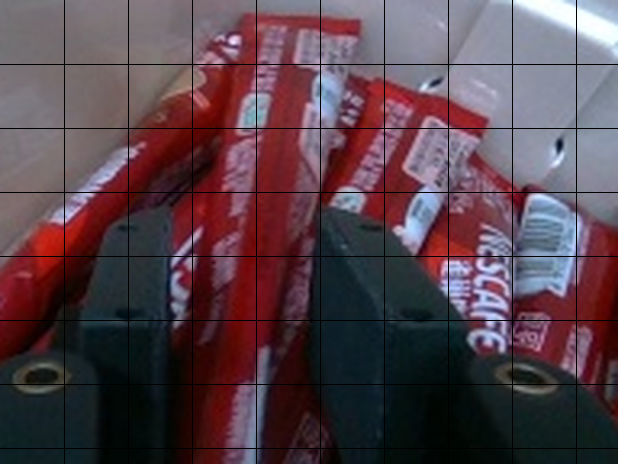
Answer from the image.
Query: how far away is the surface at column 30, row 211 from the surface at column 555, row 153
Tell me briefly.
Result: Best guess: 11.2 cm.
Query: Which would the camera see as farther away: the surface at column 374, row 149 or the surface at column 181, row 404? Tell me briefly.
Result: The surface at column 374, row 149 sits farther back.
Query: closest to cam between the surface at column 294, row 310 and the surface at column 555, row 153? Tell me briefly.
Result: Going with the surface at column 294, row 310.
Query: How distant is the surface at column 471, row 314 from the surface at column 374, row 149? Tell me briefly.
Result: Around 4.7 cm, point to point.
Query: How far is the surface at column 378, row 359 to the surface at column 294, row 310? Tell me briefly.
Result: I get 2.5 cm.
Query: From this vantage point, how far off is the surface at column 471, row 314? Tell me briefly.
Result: It's roughly 11.0 cm from the lens.
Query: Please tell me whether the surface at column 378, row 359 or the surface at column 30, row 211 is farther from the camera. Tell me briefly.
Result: The surface at column 30, row 211 is the more distant one.
